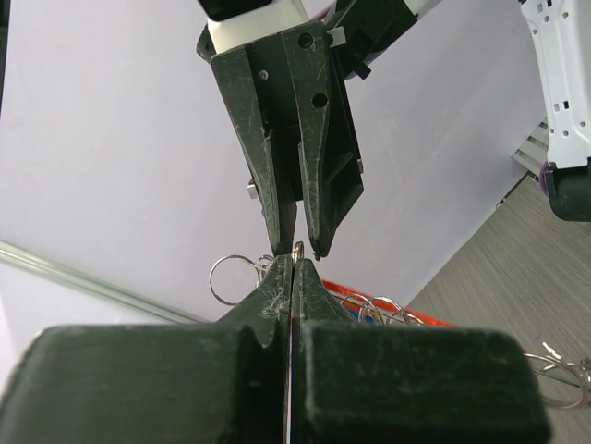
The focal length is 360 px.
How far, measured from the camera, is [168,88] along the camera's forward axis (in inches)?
25.51

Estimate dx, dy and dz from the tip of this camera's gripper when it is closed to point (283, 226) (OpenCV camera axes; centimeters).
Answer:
(-0.4, -1.6, 3.1)

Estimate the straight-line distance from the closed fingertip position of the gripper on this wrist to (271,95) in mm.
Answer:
109

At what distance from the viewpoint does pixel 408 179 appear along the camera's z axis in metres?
0.728

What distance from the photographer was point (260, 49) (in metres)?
0.198

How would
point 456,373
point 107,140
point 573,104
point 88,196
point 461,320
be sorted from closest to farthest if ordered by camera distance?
point 456,373, point 573,104, point 461,320, point 107,140, point 88,196

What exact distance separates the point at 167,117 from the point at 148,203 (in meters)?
0.196

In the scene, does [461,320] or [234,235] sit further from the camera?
[234,235]

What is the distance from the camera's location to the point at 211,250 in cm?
82.6

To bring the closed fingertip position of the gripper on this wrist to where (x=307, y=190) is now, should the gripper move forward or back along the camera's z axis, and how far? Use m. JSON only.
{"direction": "forward", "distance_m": 0.025}

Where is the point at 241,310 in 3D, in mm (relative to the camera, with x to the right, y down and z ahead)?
(-13, 21, 90)

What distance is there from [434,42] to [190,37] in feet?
1.349

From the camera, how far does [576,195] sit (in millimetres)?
382

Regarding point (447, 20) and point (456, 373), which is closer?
point (456, 373)

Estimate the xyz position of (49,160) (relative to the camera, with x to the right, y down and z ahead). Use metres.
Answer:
(-0.496, -0.128, 0.720)

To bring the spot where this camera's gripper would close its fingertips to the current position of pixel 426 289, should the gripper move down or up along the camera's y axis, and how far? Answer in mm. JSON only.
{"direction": "down", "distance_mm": 125}

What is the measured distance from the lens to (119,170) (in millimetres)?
729

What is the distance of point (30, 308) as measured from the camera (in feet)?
2.538

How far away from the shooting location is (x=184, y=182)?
0.742m

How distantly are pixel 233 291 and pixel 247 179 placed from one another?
0.305 meters

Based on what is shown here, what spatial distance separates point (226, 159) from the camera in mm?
714

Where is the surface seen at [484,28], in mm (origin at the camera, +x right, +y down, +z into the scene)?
(313, -324, 591)

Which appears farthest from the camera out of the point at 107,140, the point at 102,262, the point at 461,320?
the point at 102,262

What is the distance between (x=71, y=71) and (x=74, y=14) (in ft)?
0.307

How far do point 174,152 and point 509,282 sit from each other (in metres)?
0.643

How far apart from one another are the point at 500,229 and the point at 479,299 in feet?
0.436

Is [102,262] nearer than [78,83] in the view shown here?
No
